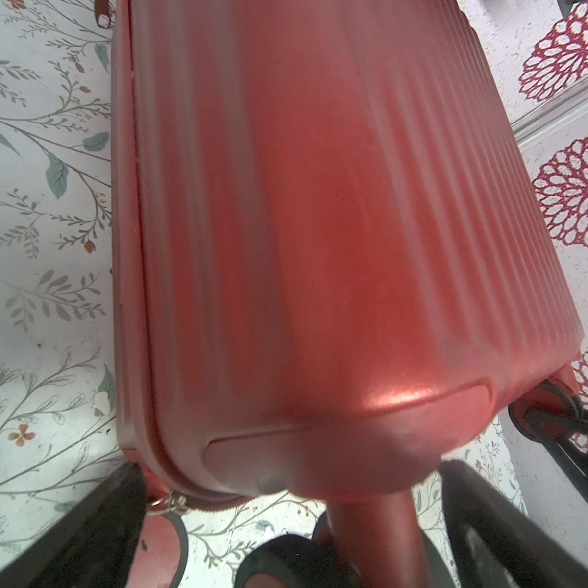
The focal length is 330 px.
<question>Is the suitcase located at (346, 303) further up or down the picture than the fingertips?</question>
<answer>up</answer>
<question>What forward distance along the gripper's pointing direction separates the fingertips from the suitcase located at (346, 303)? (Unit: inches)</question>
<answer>0.4</answer>
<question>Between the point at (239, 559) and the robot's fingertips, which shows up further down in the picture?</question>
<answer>the point at (239, 559)</answer>
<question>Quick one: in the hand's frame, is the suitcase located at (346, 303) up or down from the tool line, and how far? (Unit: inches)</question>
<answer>up by 1.9</answer>
